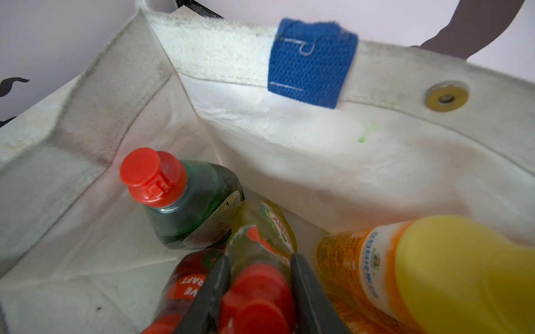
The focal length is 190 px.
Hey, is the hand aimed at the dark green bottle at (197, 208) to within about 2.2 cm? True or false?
false
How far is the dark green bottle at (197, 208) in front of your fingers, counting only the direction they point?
1.7 in
